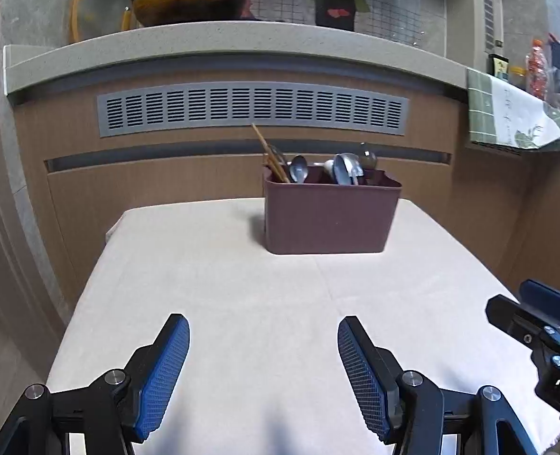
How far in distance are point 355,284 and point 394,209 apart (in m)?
0.122

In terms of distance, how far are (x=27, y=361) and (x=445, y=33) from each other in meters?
1.947

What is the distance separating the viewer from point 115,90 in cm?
41.3

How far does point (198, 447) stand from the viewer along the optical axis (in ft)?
0.541

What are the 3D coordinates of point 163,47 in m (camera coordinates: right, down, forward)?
(-0.181, -0.294, 0.379)

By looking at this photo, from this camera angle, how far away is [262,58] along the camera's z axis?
0.444 meters

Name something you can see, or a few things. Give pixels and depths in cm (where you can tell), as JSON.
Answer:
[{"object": "grey vent", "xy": [251, 109], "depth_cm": 48.2}, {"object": "white cloth", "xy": [261, 301], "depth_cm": 31.9}, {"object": "yellow-handled pan", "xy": [186, 0], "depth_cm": 48.1}, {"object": "green cloth", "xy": [513, 114]}, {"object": "maroon utensil caddy", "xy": [330, 217], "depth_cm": 38.0}]

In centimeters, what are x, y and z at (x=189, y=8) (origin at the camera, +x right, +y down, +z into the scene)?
(-19.6, -50.4, 50.5)

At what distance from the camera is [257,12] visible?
83.7cm

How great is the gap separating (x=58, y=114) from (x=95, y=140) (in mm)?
101

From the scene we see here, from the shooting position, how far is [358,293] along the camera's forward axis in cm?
33.8

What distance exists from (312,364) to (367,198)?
22.2 centimetres

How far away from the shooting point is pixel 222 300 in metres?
0.315

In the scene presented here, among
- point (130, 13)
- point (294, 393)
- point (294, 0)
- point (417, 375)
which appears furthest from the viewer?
point (294, 0)

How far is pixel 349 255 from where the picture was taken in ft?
1.336

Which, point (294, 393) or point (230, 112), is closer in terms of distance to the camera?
point (294, 393)

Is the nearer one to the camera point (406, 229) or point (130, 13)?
point (406, 229)

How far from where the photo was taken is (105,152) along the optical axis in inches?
18.38
